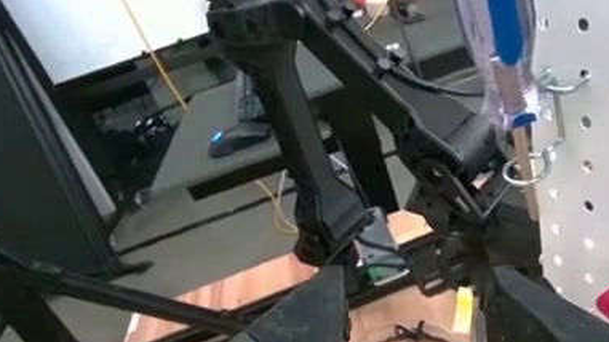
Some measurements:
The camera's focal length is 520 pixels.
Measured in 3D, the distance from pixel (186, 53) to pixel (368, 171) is 228.2cm.
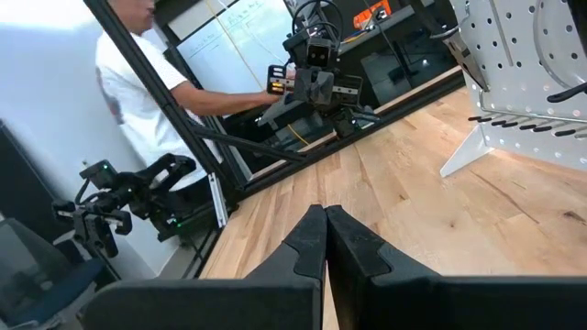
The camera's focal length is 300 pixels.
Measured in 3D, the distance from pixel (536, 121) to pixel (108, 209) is 82.1cm.
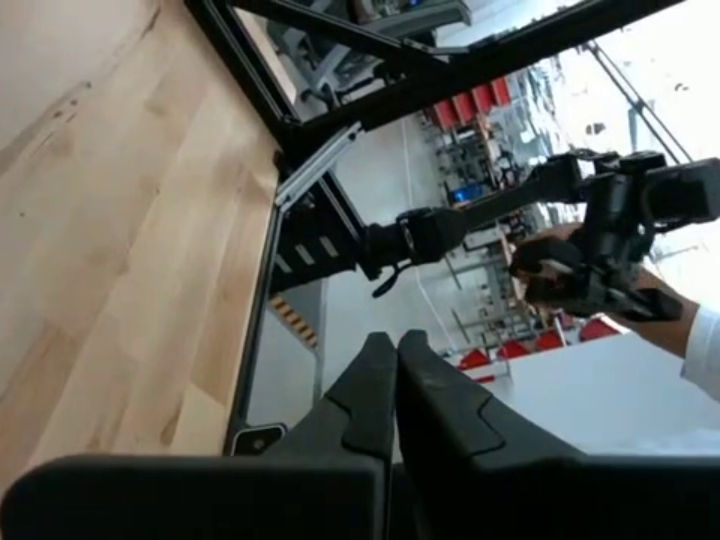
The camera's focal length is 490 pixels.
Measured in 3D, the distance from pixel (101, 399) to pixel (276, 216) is 33.5cm.
